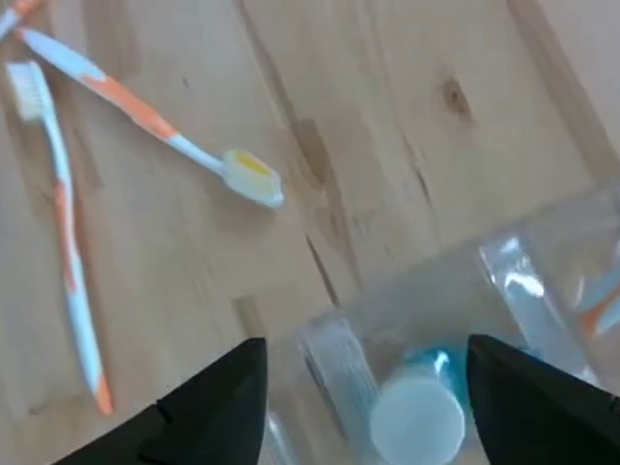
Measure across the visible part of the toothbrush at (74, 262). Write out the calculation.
True size ≈ 18.7 cm
Edge pixels: (24, 62), (112, 412)
Size in the image = √((112 - 24)² + (412 - 62)²) = 361 px
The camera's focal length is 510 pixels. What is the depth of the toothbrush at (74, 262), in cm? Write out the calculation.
Distance = focal length · true size / size in the image = 510 · 18.7 / 361 = 26.4 cm
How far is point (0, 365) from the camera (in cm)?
26.0
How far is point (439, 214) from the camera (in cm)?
21.9
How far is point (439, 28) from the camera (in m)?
0.226
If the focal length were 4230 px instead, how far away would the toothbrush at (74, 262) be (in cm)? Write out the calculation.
Distance = focal length · true size / size in the image = 4230 · 18.7 / 361 = 219.1 cm
